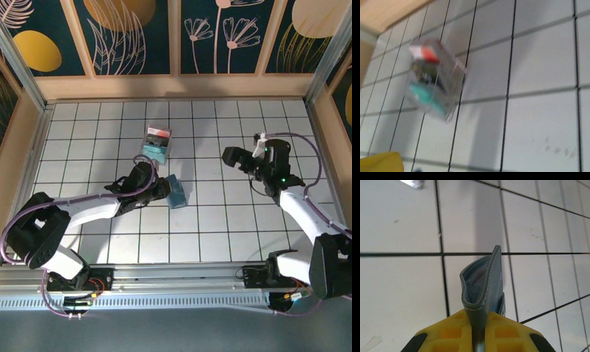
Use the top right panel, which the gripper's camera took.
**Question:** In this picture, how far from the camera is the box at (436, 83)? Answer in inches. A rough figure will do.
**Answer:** 14 inches

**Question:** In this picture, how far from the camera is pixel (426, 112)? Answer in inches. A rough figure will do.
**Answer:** 16 inches

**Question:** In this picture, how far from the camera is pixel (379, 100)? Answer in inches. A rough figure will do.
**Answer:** 24 inches

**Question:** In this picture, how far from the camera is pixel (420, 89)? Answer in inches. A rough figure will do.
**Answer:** 15 inches

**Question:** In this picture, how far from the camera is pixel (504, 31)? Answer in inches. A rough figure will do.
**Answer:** 14 inches

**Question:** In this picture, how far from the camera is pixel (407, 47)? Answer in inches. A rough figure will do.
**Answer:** 24 inches

